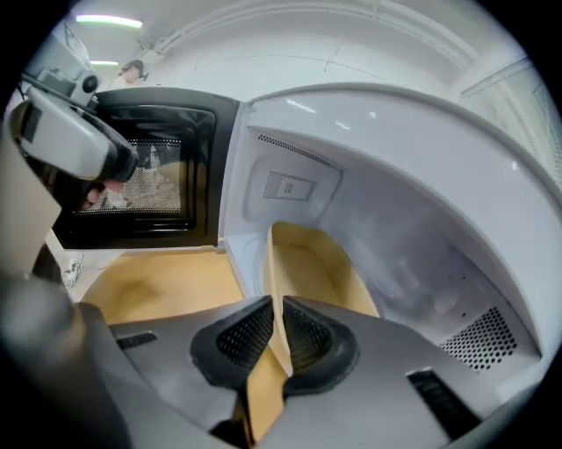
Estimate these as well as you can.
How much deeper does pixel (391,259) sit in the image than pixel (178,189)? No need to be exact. 79 mm.
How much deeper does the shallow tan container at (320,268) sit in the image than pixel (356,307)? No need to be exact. 46 mm.
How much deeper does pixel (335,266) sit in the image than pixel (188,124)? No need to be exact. 62 mm.
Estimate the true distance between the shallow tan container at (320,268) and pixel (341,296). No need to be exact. 48 mm.
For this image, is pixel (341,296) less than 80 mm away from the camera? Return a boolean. False
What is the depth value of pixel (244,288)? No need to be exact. 174 mm.
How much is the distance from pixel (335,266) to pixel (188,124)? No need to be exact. 261 mm.
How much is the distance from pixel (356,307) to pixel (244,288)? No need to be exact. 151 mm.
